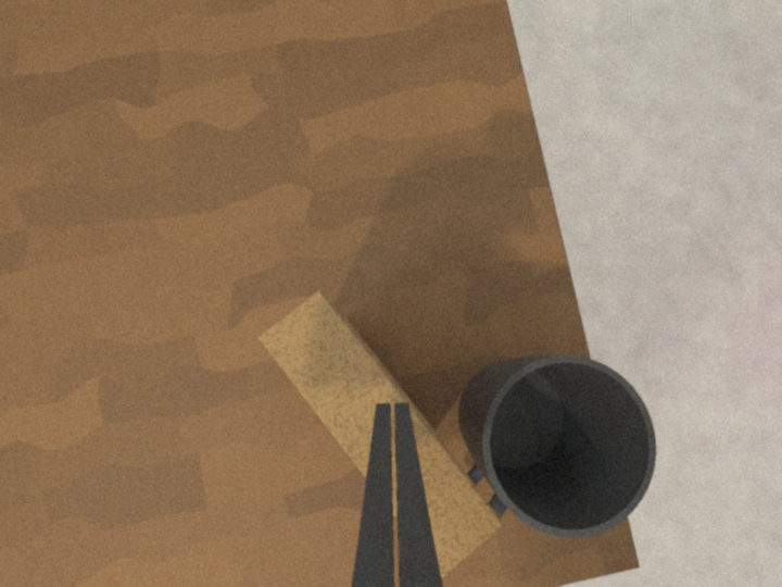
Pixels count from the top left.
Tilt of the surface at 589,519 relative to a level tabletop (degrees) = 89
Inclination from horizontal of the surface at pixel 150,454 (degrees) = 0
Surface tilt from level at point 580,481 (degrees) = 87
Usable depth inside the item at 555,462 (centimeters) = 9.7
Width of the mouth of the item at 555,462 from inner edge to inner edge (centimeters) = 8.7
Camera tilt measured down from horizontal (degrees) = 83
